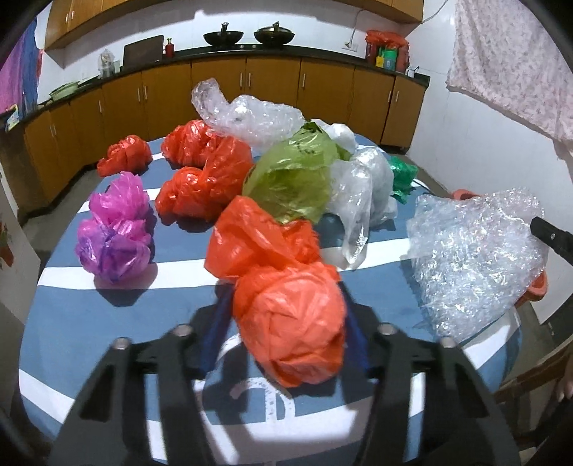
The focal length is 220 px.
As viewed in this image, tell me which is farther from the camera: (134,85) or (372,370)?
(134,85)

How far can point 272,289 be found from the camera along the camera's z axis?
0.097 meters

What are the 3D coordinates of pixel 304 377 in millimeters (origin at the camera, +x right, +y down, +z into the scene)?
(9, 69, 90)

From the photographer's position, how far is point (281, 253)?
0.350 feet

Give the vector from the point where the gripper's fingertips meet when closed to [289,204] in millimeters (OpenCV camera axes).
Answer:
(3, -55, 14)

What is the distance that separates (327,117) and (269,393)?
177.8 cm

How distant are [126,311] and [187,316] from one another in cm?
5.6

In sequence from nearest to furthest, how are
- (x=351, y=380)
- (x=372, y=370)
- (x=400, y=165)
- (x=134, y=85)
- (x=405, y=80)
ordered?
(x=372, y=370) → (x=351, y=380) → (x=400, y=165) → (x=134, y=85) → (x=405, y=80)

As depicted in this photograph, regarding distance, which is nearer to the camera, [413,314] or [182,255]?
[413,314]

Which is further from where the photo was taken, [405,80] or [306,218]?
[405,80]

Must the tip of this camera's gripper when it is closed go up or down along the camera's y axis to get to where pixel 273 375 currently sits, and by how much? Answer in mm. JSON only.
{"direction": "down", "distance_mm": 34}

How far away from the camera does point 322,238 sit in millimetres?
209

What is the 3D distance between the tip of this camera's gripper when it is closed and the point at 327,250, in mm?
80

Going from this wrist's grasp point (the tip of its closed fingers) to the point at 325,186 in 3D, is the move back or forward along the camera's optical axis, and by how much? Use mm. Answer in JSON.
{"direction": "forward", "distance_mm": 19}

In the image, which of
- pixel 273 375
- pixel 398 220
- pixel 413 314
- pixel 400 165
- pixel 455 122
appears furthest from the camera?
pixel 455 122

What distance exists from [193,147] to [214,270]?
0.220 m

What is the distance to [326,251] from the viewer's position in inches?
7.73

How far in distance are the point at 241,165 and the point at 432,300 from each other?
0.195 metres

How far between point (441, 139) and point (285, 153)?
1.940 metres

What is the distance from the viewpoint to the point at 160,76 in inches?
41.33

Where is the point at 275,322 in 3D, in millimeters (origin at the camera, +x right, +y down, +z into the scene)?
(-4, 38, 90)

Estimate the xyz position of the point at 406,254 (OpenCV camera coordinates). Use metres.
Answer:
(0.123, 0.020, 0.199)

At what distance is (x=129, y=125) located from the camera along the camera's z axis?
121.8 cm

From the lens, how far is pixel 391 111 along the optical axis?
4.982 ft

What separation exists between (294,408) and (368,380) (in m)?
0.052

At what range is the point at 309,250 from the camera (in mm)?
117

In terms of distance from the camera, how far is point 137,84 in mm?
1023
